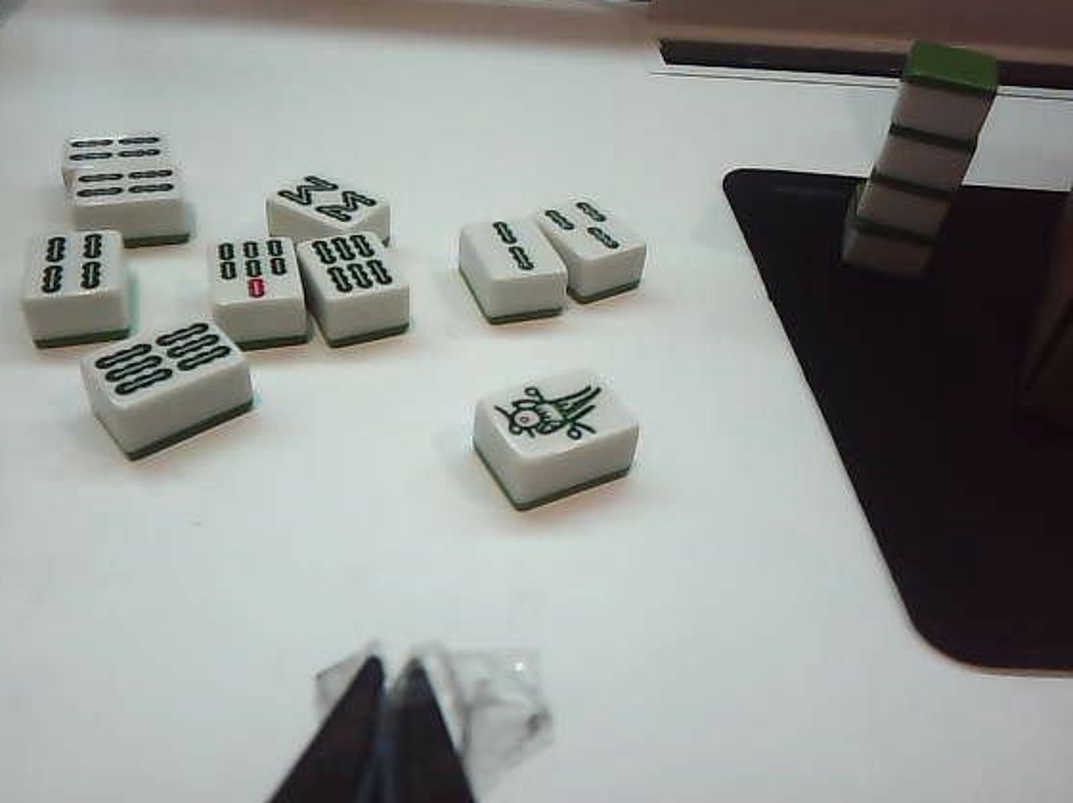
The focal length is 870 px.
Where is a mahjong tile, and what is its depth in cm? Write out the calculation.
Pixel: (555, 436)
Edge pixels: (483, 461), (630, 412)
Apparent size = √((630 − 483)² + (461 − 412)²) = 155 px
True size ≈ 4.9 cm
Depth = focal length × true size / apparent size = 870 × 4.9 / 155 = 27.5 cm
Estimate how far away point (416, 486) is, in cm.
27.4
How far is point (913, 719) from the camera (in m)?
0.223
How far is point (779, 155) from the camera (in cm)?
48.5
